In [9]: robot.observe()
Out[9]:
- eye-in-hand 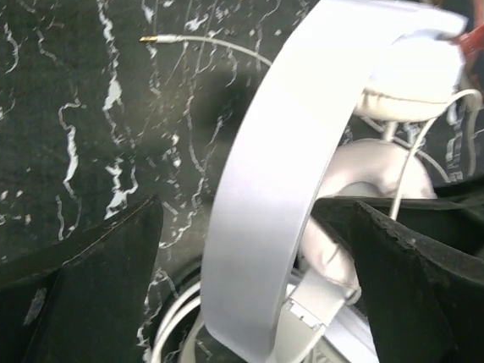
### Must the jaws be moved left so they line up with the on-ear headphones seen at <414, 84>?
no

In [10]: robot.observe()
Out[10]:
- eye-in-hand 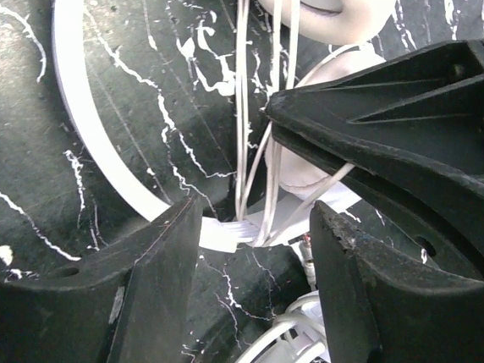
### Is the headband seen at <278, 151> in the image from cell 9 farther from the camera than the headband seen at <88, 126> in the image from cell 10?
no

